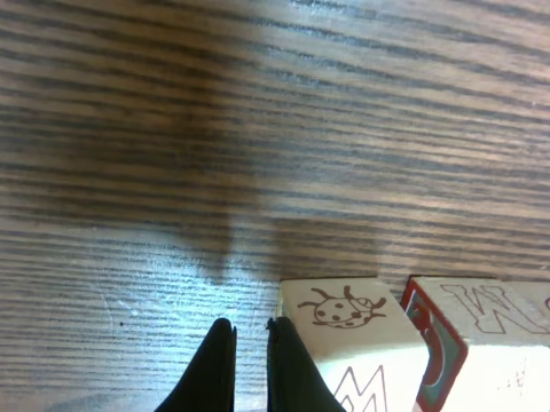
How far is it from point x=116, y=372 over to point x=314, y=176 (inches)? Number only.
3.5
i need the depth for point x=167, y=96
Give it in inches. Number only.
3.3
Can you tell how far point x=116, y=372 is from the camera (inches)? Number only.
4.5
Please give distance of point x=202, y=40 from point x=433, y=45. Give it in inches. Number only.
2.1
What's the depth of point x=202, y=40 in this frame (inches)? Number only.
3.1
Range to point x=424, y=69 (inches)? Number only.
3.6
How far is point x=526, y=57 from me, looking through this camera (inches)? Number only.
3.7
